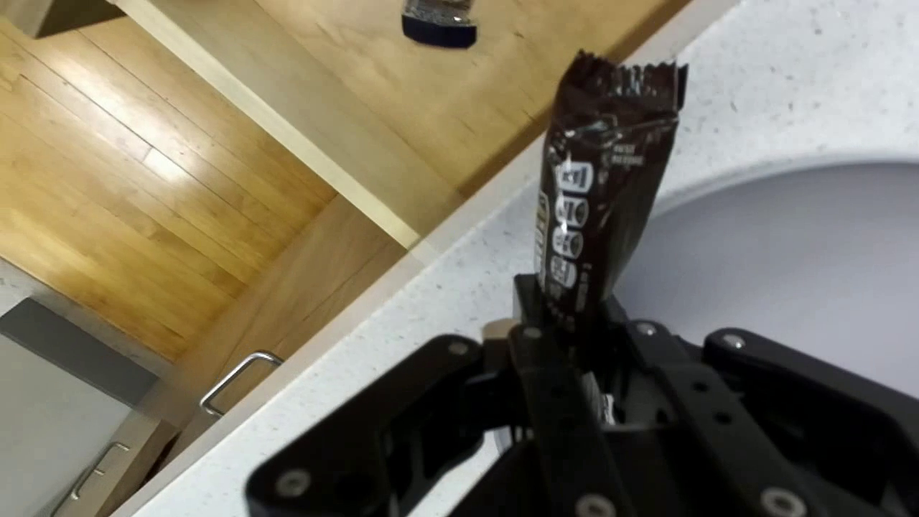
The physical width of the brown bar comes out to 0.026 m.
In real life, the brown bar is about 0.066 m long.
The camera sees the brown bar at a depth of 0.115 m.
